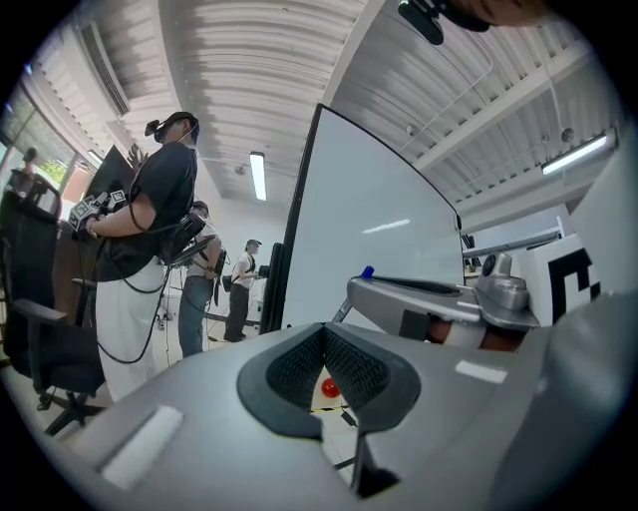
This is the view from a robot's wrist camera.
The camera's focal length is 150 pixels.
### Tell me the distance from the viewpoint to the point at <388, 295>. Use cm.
9.1 centimeters

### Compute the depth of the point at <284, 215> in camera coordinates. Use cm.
354.7 centimeters

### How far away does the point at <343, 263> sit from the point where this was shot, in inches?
14.1 inches

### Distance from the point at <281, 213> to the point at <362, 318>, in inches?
139.1 inches

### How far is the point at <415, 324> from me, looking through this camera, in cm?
7.2 centimeters

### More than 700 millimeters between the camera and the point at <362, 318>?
no

